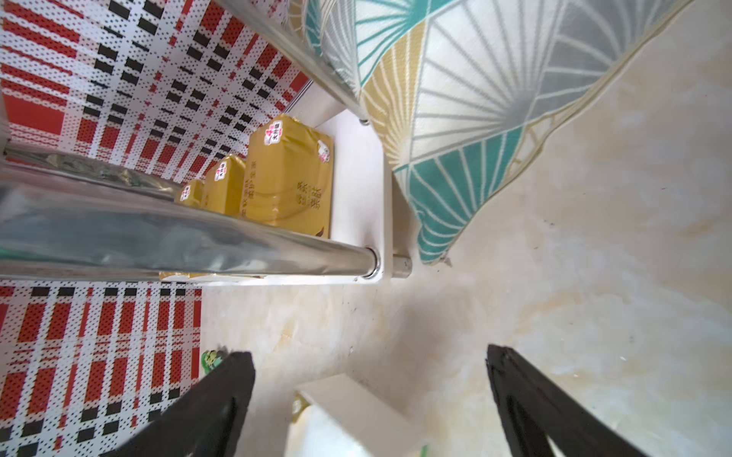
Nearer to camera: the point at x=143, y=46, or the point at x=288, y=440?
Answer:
point at x=288, y=440
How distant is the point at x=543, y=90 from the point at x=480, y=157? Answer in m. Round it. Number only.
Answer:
0.04
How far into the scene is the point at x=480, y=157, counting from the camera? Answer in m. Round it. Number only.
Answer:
0.15
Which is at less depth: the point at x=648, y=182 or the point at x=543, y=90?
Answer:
point at x=543, y=90
